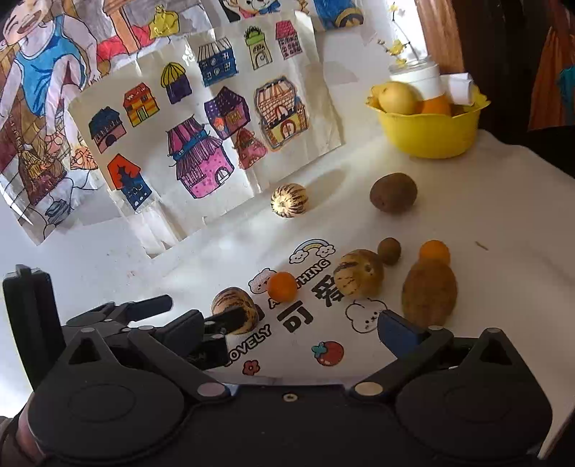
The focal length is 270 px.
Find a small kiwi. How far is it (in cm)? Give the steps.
Pixel: (389, 250)
Edge pixels: (379, 242), (399, 258)
Apparent size = sqrt((399 - 379)**2 + (258 - 242)**2) = 26 px
Physical size ~ 2.8 cm
Depth = focal length * physical size / apparent size = 270 * 2.8 / 26 = 29.1 cm
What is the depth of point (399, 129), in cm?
35.6
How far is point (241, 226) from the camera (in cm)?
41.8
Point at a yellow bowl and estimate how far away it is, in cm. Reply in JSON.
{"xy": [428, 137], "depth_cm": 33.5}
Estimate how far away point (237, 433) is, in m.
0.043
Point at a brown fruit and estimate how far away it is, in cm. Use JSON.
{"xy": [429, 291], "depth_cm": 19.6}
